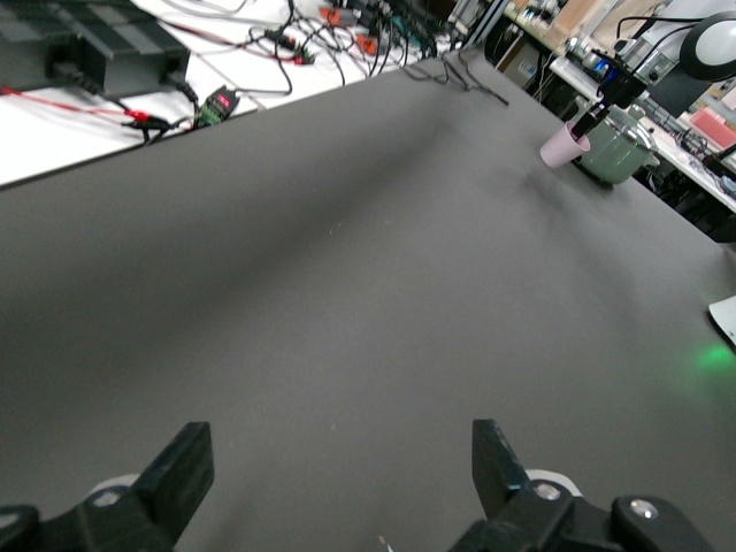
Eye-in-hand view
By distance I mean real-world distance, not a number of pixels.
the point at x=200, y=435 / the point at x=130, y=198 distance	372 mm
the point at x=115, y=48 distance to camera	487 mm
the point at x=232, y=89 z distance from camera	658 mm
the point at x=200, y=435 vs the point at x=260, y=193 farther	the point at x=260, y=193
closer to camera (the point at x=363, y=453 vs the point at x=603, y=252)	the point at x=363, y=453
